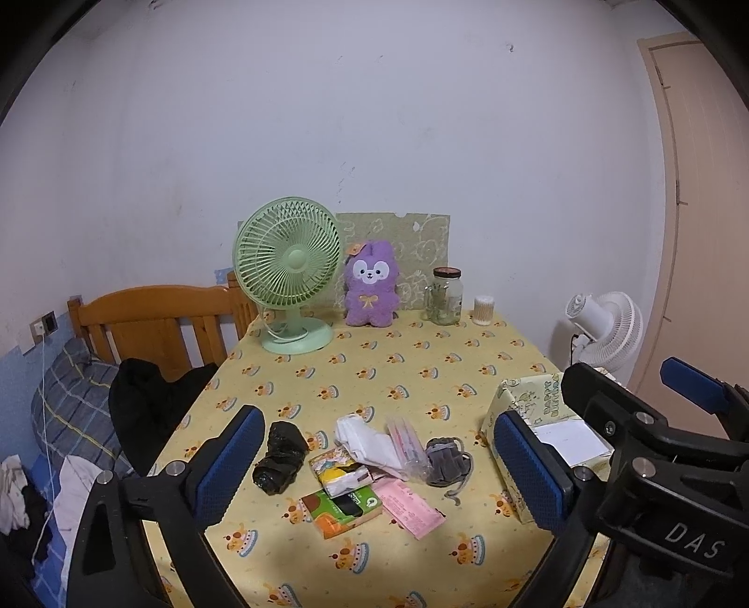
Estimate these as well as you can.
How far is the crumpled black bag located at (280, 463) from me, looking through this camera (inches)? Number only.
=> 12.1
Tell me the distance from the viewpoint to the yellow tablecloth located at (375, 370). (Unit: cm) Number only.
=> 55.1
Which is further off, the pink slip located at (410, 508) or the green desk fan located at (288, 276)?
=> green desk fan
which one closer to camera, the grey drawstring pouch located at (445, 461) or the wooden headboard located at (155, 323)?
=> grey drawstring pouch
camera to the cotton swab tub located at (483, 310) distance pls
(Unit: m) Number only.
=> 0.736
